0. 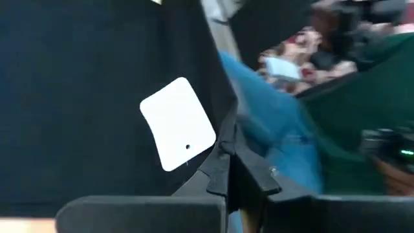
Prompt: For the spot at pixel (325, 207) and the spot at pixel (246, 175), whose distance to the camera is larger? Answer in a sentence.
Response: For the spot at pixel (325, 207) versus the spot at pixel (246, 175), the deeper object is the spot at pixel (246, 175).

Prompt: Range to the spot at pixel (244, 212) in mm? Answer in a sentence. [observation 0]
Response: From the lens, the spot at pixel (244, 212) is about 79 mm away.

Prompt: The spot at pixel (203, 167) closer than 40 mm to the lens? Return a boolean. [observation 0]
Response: False

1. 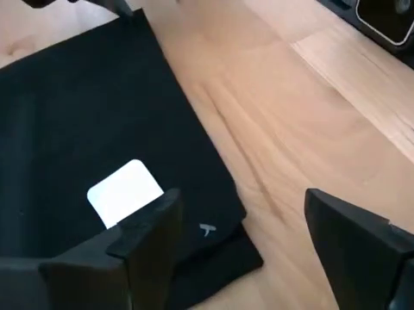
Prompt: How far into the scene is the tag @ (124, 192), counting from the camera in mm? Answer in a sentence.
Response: The camera sees the tag @ (124, 192) at a depth of 167 mm.

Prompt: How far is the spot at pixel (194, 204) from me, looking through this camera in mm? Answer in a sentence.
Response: The image puts the spot at pixel (194, 204) at a depth of 152 mm.

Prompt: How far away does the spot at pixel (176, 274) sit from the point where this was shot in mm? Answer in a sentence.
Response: Seen from the camera, the spot at pixel (176, 274) lies at a depth of 134 mm.

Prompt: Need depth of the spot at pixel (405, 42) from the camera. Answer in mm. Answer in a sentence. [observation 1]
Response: Seen from the camera, the spot at pixel (405, 42) lies at a depth of 161 mm.

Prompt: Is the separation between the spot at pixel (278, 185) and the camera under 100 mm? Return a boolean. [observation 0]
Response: True

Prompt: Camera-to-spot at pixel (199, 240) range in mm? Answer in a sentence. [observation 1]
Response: From where the picture was taken, the spot at pixel (199, 240) is about 140 mm away.

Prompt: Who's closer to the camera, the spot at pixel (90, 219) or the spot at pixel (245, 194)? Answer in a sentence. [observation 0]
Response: Weighing the spot at pixel (90, 219) against the spot at pixel (245, 194) for camera distance, the nearer is the spot at pixel (90, 219).

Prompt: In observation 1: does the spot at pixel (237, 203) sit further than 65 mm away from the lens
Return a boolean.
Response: True

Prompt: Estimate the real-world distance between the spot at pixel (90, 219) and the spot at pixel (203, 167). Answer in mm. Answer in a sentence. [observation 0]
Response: In the real scene, the spot at pixel (90, 219) and the spot at pixel (203, 167) are separated by 44 mm, point to point.

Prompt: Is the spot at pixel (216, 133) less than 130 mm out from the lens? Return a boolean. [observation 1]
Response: False

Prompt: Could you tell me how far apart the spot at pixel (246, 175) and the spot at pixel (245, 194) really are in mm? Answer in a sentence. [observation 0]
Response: The distance from the spot at pixel (246, 175) to the spot at pixel (245, 194) is 8 mm.

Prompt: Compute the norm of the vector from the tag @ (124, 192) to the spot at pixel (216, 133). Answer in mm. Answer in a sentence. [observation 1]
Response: The 3D distance between the tag @ (124, 192) and the spot at pixel (216, 133) comes to 67 mm.

